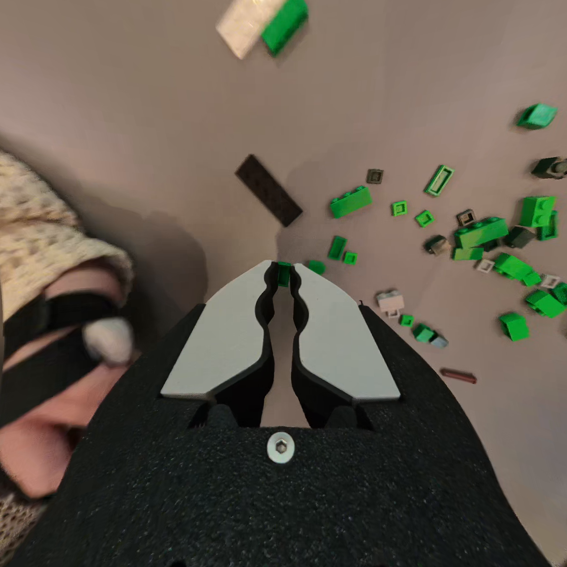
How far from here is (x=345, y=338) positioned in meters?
0.080

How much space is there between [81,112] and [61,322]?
0.140 m

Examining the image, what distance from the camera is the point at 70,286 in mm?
136

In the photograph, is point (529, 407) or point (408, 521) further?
point (529, 407)

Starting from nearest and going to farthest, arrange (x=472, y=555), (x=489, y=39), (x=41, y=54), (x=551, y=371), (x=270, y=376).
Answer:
1. (x=472, y=555)
2. (x=270, y=376)
3. (x=489, y=39)
4. (x=41, y=54)
5. (x=551, y=371)

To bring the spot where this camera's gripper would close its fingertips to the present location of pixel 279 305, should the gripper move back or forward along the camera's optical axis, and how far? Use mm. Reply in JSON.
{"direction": "forward", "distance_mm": 46}

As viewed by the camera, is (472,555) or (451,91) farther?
(451,91)

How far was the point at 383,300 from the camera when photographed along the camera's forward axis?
0.167 meters

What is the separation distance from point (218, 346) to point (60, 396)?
0.335ft

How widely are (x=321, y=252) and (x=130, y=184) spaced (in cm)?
14.6

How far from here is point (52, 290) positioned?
5.22 inches

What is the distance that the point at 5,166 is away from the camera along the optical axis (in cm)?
15.4

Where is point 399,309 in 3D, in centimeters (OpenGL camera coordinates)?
(8.5, -1.9, -17.5)

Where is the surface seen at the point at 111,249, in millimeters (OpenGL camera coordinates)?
(-120, 24, -166)

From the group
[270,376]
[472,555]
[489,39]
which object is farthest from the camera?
[489,39]

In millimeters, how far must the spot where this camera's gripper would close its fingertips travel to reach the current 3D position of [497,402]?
206

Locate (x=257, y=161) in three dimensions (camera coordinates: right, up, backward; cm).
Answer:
(-1.6, 7.7, -14.9)

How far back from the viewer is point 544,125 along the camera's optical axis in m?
0.119

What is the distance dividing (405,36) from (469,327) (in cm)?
18.0

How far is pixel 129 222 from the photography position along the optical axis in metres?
0.183

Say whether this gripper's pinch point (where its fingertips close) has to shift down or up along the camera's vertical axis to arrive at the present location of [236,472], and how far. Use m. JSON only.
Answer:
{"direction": "down", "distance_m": 0.046}

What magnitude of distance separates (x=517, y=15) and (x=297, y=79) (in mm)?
105

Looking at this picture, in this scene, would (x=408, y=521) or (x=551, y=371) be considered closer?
(x=408, y=521)

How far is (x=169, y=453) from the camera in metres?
0.048

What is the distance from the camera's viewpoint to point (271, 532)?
0.039m

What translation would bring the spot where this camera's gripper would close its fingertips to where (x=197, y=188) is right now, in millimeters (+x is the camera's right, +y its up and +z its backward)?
(-60, 56, -22)

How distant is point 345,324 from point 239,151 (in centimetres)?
13.0
